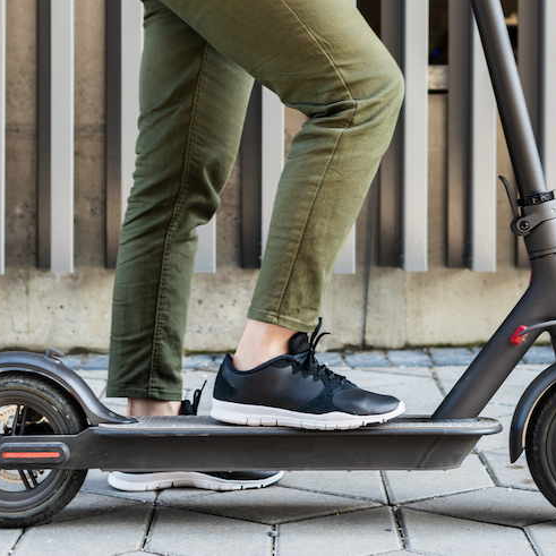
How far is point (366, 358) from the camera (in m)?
2.828
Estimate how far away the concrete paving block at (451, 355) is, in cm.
285.2
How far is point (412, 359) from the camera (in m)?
2.832
